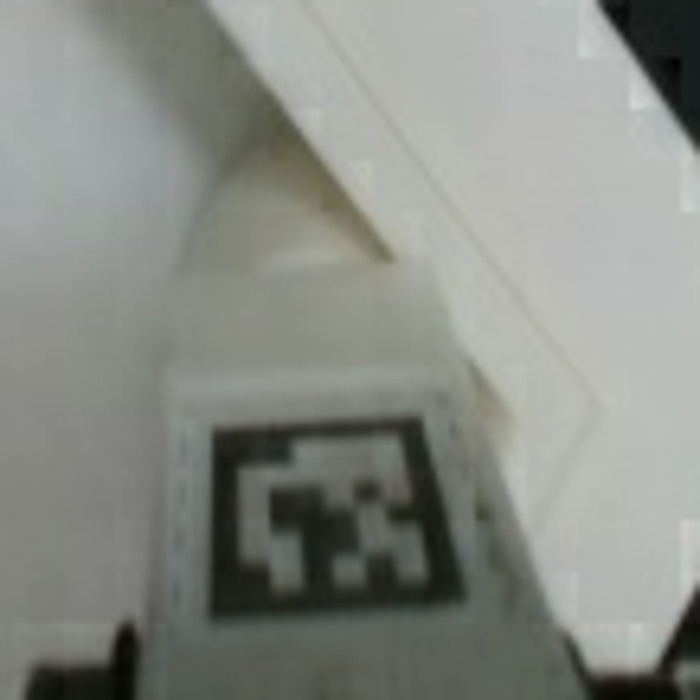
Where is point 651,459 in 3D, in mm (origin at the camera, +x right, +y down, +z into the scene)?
(37, 7, 128)

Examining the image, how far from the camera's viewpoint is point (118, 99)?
0.448 ft

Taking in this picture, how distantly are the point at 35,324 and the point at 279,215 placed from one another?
0.040 meters

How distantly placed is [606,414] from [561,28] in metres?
0.028

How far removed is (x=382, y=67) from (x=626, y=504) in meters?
0.044

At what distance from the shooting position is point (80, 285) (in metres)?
0.142

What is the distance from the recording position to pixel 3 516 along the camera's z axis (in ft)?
0.483

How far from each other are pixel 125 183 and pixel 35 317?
1.7 centimetres

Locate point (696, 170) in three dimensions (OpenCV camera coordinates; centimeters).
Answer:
(4.0, -1.2, 12.1)

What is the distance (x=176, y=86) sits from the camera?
137 millimetres

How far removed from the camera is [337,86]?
0.372 ft

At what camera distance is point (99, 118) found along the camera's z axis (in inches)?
5.39

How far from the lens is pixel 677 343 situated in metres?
0.125

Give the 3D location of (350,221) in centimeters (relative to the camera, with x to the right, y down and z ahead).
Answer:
(0.0, -0.9, 12.3)

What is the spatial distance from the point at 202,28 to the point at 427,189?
0.037 meters

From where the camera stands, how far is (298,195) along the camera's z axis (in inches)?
4.99

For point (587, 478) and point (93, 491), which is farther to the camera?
point (93, 491)

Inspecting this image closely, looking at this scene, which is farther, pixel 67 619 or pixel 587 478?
pixel 67 619

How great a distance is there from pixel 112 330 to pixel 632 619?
2.87 inches

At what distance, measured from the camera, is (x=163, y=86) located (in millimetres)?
137
